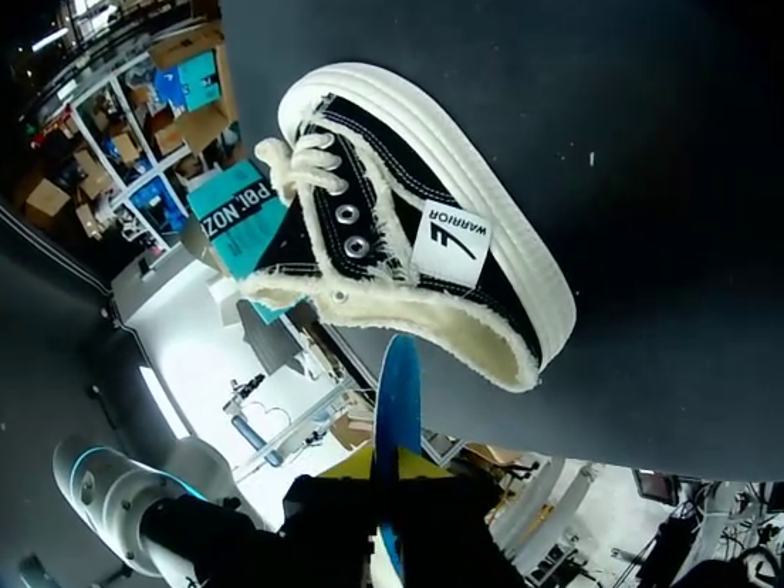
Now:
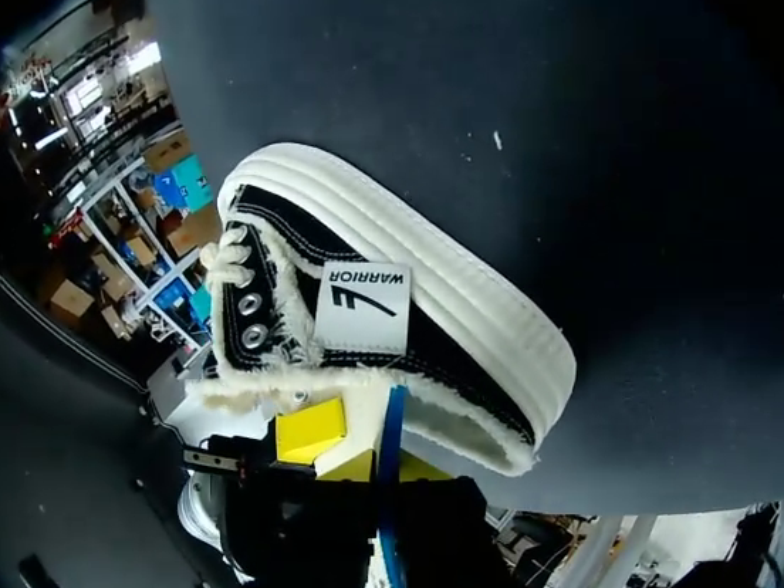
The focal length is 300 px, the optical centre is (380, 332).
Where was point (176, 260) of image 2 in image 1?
[159, 158]
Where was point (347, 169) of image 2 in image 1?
[444, 119]
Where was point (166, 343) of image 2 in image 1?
[136, 242]
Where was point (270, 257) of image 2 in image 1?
[367, 175]
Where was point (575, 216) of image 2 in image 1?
[620, 228]
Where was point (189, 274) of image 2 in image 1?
[170, 174]
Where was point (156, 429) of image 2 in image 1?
[116, 332]
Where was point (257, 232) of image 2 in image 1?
[349, 145]
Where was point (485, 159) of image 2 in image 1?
[573, 164]
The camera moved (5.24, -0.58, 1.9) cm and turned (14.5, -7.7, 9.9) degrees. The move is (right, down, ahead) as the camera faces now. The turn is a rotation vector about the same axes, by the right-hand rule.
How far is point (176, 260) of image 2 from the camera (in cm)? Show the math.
In image 1: (159, 158)
Lens distortion: too large to triangulate
Depth ≈ 239.9 cm
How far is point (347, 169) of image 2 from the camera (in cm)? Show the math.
In image 1: (444, 119)
Lens distortion: too large to triangulate
Depth ≈ 13.1 cm
